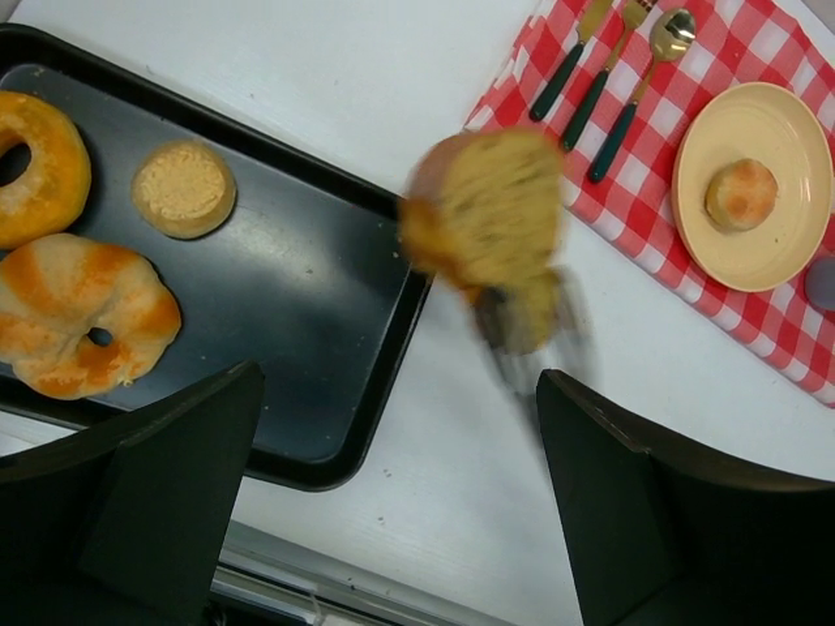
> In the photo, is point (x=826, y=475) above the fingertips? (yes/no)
no
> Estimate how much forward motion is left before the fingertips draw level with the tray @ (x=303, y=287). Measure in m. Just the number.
0.193
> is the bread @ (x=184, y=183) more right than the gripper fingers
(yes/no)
no
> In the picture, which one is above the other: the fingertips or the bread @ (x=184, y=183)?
the bread @ (x=184, y=183)
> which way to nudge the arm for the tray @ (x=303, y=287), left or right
left
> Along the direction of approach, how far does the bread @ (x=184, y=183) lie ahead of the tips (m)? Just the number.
0.202
